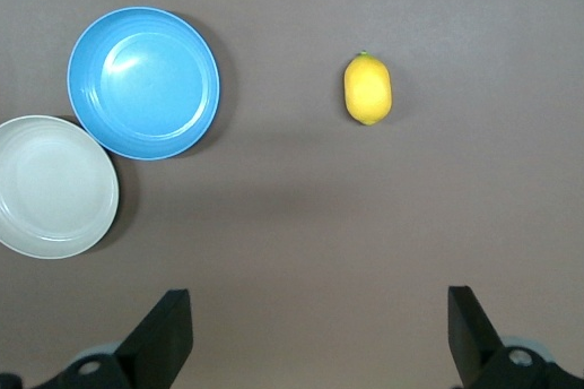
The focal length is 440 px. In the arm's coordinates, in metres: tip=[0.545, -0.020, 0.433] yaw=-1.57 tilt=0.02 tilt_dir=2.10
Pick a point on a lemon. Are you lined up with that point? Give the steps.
Lemon: pixel (367, 87)
Where the gripper would land: (345, 137)
Gap right in the image ≈ 0.030 m
Gap up in the image ≈ 0.068 m
Image right, in the arm's axes = (cos(yaw), sin(yaw)) = (cos(-1.57), sin(-1.57)) = (0.001, -1.000)
Image up, in the arm's axes = (-sin(yaw), cos(yaw)) = (1.000, 0.001)
Move = gap right × image right + gap up × image up = 0.030 × (0.001, -1.000) + 0.068 × (1.000, 0.001) = (0.068, -0.030) m
New position = tip + move = (0.545, -0.020) + (0.068, -0.030) = (0.613, -0.050) m
Length of the move = √(0.068² + (-0.030)²) = 0.074 m
Lined up (within 0.02 m)? 0.074 ≥ 0.02, so no
